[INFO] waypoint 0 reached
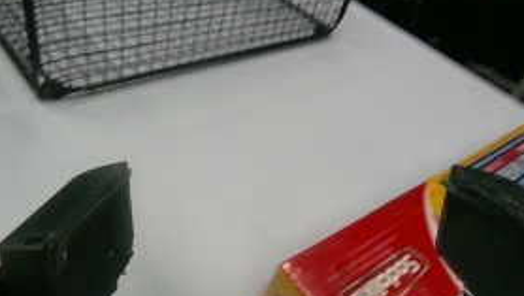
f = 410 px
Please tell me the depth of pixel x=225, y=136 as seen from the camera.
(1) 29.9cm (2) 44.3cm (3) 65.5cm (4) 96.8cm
(1) 29.9cm
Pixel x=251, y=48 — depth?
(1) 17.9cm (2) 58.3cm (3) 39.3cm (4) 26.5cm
(3) 39.3cm
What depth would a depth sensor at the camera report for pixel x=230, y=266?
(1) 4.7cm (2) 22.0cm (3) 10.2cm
(2) 22.0cm
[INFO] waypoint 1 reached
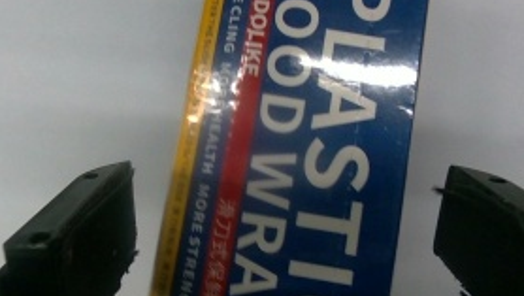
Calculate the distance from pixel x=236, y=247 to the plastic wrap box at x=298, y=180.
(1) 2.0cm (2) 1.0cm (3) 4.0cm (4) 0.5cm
(1) 2.0cm
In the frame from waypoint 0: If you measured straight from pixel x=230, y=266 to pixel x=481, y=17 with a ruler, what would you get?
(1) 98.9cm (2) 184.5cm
(2) 184.5cm
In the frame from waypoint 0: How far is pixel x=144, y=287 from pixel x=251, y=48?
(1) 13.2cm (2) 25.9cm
(2) 25.9cm
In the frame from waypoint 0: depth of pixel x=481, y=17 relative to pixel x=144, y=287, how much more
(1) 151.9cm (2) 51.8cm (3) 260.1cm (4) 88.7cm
(1) 151.9cm
